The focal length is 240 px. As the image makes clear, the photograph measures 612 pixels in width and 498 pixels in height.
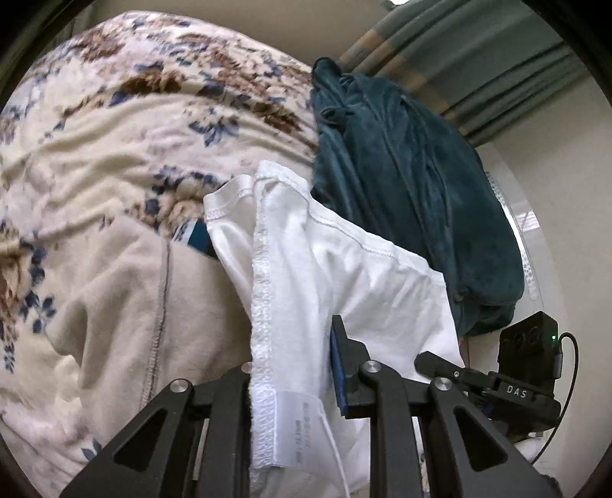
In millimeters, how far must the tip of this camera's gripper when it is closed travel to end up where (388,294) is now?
79

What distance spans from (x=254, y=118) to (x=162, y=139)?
0.714ft

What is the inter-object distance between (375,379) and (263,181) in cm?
12.5

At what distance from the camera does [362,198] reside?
17.69 inches

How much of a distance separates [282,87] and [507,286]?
82.8cm

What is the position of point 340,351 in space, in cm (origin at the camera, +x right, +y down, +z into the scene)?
(1.4, 3.9, 9.4)

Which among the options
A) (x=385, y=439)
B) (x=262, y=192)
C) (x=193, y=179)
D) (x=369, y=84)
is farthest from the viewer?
(x=369, y=84)

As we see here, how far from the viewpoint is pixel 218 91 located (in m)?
0.406

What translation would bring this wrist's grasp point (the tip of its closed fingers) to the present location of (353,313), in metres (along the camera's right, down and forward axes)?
(0.031, 0.003, 0.028)

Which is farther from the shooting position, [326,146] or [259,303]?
[326,146]

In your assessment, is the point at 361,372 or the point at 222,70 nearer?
the point at 361,372

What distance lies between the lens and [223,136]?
1.244ft

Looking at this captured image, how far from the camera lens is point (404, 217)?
1.451 feet

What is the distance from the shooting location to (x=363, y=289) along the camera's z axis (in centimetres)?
16.6

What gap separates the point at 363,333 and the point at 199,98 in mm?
525

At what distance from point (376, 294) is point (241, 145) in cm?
37.7

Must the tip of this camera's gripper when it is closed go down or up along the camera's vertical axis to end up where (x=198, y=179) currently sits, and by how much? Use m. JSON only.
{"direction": "up", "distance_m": 0.157}

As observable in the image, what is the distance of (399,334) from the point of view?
187 millimetres

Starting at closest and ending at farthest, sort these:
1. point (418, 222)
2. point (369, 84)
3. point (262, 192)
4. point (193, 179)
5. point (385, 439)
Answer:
point (385, 439) → point (262, 192) → point (193, 179) → point (418, 222) → point (369, 84)

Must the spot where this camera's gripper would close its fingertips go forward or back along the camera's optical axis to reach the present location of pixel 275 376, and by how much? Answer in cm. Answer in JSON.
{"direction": "back", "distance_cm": 5.3}

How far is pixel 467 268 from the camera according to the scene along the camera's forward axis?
0.433 meters

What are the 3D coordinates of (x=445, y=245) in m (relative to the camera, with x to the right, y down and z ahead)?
(0.292, -0.028, 0.441)

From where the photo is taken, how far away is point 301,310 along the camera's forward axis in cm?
10.7

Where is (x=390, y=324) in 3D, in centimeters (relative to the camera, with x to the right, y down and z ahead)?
(6.8, 5.4, 18.2)

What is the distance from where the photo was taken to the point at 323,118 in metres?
0.536

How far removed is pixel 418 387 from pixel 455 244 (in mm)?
478

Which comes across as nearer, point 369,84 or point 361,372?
point 361,372
